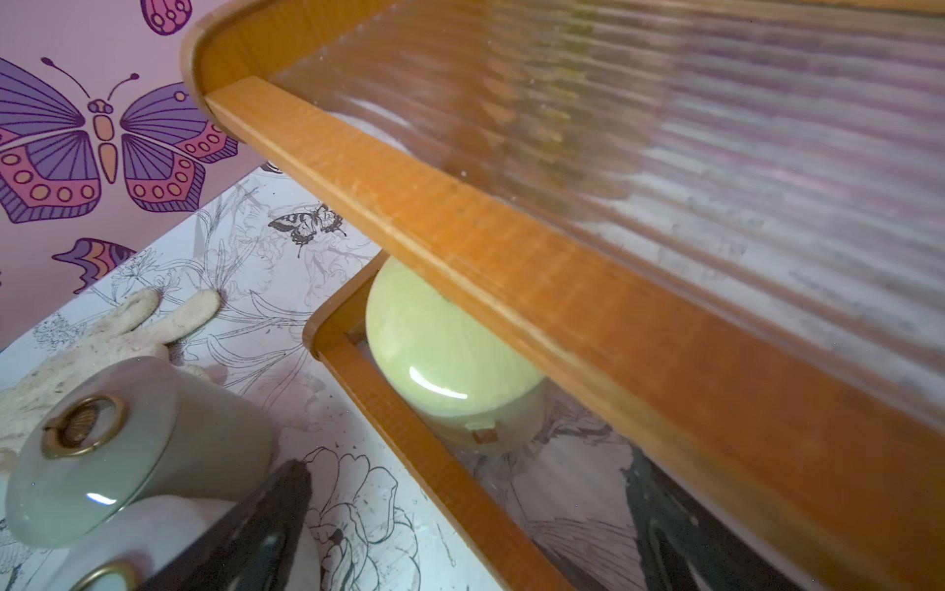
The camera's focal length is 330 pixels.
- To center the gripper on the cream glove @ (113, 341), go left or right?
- left
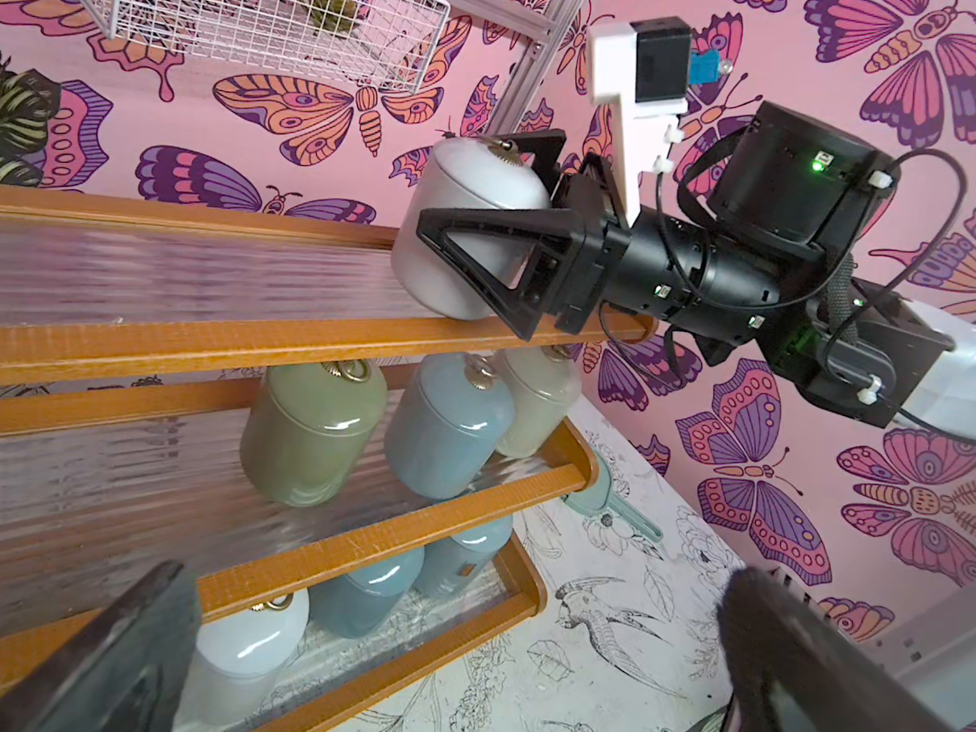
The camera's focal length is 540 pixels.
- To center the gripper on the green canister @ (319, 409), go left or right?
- left
